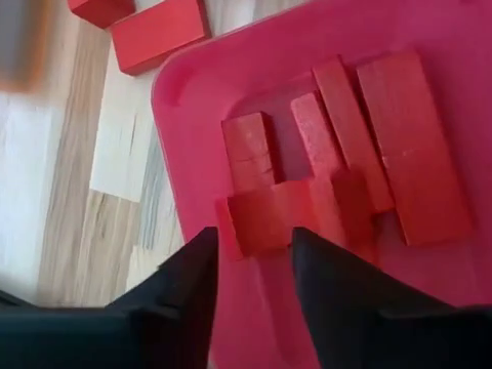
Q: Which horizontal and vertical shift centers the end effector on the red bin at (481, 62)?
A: 0.111 m right, 0.058 m up.
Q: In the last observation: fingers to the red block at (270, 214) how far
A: 0.042 m.
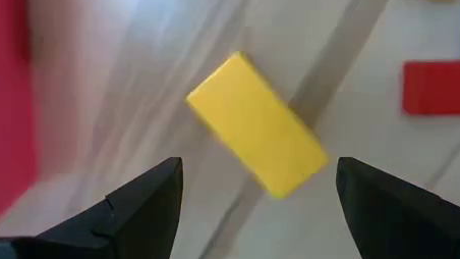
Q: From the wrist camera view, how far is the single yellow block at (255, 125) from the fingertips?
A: 0.029 m.
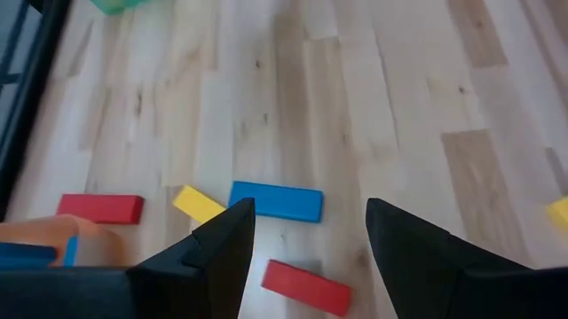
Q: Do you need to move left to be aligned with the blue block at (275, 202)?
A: Yes.
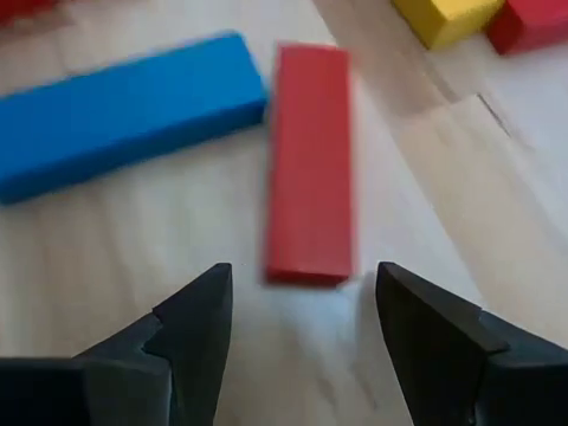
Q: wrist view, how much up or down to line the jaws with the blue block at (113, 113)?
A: 0.044 m up.
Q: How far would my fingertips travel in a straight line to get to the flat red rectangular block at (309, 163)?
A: 0.035 m.
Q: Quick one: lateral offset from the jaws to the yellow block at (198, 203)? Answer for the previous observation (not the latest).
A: 0.099 m left.
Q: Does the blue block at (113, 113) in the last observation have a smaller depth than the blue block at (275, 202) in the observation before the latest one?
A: Yes.
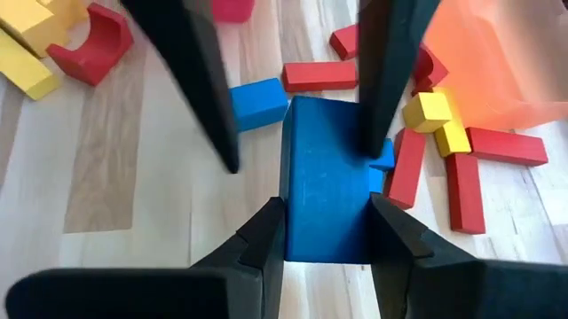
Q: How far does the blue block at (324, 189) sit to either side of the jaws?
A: 0.002 m right.
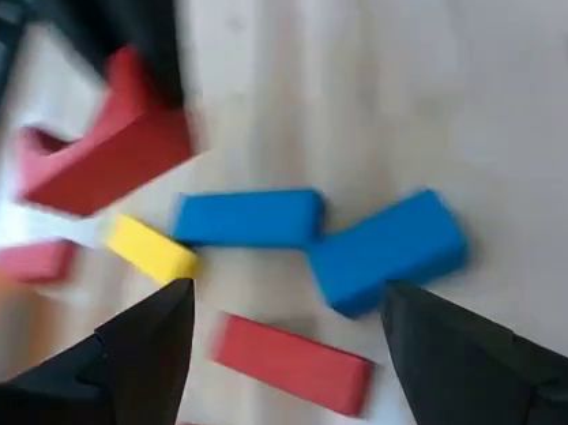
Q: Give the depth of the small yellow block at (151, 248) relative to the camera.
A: 0.270 m.
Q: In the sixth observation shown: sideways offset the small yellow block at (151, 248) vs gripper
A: 0.071 m left.
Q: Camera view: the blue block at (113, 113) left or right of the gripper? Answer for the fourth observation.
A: Left.
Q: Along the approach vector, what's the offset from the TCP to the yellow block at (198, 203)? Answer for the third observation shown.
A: 0.159 m.
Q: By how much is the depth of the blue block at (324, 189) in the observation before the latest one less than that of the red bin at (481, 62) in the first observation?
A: 0.054 m.
